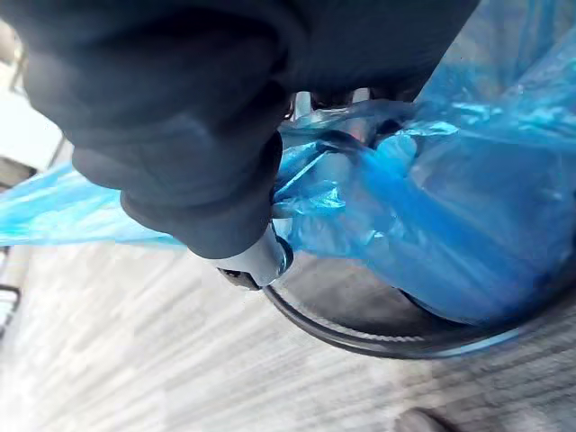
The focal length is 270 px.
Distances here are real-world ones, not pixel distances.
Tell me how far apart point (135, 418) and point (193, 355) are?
34.3 cm

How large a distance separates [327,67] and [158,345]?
0.96m

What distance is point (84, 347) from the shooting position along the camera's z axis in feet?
4.17

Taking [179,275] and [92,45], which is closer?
[92,45]

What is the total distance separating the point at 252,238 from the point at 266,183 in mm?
30

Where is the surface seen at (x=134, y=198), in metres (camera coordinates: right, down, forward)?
(-0.039, -0.007, 0.072)

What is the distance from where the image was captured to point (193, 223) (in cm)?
8.1

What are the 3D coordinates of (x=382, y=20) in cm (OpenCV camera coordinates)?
(2.4, -5.0, 6.6)

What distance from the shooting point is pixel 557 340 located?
0.28m

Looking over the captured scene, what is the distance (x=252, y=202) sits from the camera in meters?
0.08

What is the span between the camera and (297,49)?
6.2 centimetres

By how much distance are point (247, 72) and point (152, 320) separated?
1020 mm

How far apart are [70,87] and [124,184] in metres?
0.03

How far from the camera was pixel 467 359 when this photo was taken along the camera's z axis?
33.5 cm

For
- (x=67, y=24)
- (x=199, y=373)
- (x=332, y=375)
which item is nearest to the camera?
(x=67, y=24)

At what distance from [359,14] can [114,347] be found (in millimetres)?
1300

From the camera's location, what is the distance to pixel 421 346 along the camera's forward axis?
0.21 meters

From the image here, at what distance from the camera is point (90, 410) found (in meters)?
1.04

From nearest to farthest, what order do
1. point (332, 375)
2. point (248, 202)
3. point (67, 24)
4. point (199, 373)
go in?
point (67, 24)
point (248, 202)
point (332, 375)
point (199, 373)

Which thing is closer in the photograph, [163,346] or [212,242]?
[212,242]

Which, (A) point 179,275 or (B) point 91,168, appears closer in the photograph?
(B) point 91,168

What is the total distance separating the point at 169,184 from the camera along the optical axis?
6.4cm

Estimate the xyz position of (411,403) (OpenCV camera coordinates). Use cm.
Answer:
(17.2, 23.7, 35.9)
